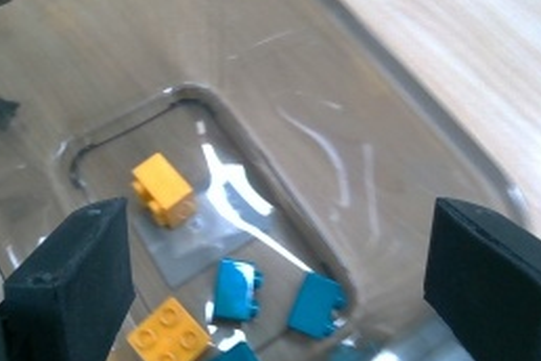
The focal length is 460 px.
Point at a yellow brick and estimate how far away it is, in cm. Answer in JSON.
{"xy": [162, 189], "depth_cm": 25.0}
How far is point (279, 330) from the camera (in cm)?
25.4
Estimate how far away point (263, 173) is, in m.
0.294
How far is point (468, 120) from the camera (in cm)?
31.3
